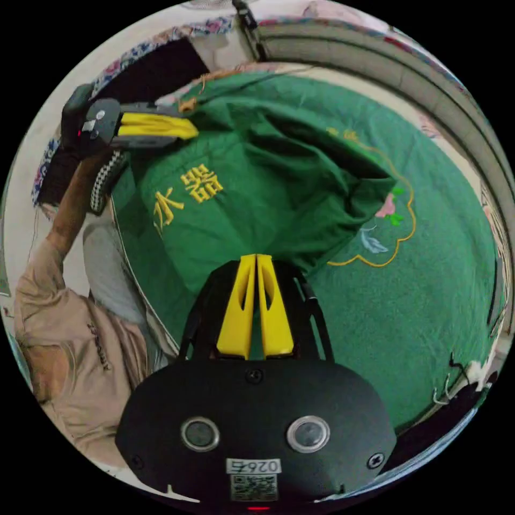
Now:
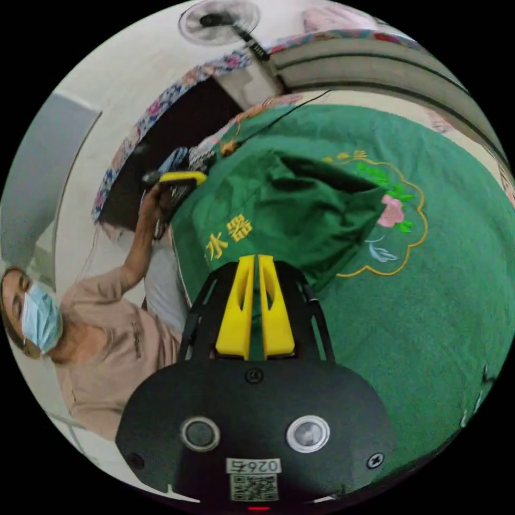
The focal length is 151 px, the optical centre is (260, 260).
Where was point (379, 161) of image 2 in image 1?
[370, 147]
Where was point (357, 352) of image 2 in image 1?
[347, 343]
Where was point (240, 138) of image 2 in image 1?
[203, 97]
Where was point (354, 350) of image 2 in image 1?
[344, 341]
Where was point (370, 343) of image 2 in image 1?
[360, 332]
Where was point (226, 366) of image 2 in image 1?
on the gripper
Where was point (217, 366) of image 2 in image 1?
on the gripper
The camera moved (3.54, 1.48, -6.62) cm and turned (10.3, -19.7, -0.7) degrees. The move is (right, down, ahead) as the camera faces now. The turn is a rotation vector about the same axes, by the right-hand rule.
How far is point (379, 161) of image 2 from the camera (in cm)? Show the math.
Same point in image 1: (370, 147)
Lens distortion: too large to triangulate
Depth: about 21.7 cm
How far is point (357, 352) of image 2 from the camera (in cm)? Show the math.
Same point in image 1: (347, 343)
Lens distortion: too large to triangulate
Depth: about 17.0 cm
